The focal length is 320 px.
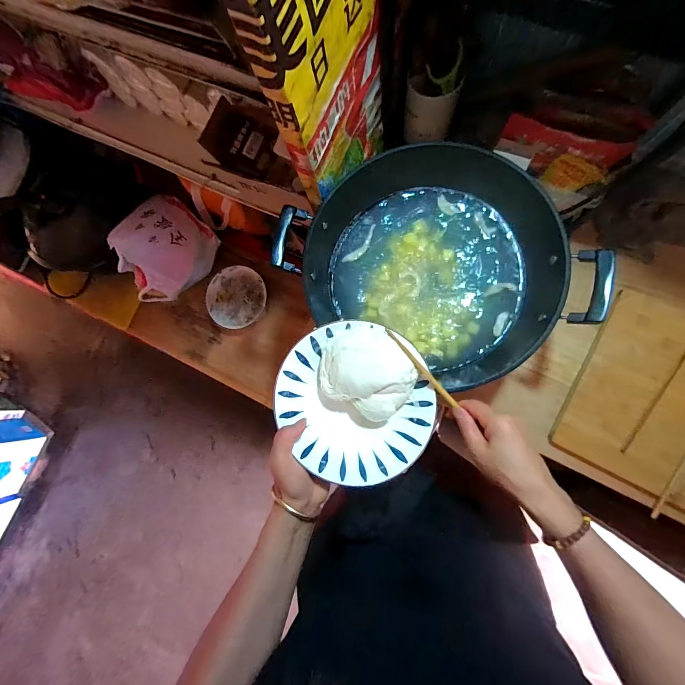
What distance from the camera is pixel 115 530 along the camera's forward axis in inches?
62.94

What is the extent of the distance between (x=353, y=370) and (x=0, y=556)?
8.052ft

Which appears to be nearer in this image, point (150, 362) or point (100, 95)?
point (100, 95)

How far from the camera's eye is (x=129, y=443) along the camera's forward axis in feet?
5.488

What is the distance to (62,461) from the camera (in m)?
1.794

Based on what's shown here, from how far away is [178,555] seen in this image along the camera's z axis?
60.30 inches

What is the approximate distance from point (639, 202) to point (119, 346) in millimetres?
1996

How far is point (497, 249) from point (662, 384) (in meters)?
0.407

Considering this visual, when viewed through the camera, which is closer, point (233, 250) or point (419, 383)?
point (419, 383)

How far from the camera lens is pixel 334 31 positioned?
35.3 cm

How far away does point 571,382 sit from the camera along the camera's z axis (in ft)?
2.030

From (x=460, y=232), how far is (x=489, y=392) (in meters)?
0.306

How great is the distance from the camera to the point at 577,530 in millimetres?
294

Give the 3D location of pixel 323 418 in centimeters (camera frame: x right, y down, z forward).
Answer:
(-2.6, 10.2, 43.2)

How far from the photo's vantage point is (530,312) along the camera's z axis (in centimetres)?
49.0

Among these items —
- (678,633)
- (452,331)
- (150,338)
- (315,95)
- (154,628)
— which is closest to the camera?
(678,633)

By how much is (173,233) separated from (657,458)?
1.167 meters

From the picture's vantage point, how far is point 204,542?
5.159 feet

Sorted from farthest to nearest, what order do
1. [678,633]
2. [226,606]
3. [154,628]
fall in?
[154,628]
[226,606]
[678,633]

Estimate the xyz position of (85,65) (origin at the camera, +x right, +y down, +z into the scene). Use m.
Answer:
(-0.555, -0.599, 0.700)

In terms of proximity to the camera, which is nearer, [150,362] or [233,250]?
[233,250]

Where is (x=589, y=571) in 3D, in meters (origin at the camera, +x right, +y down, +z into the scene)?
(0.220, 0.204, 0.289)

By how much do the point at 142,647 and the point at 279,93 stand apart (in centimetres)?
229.3
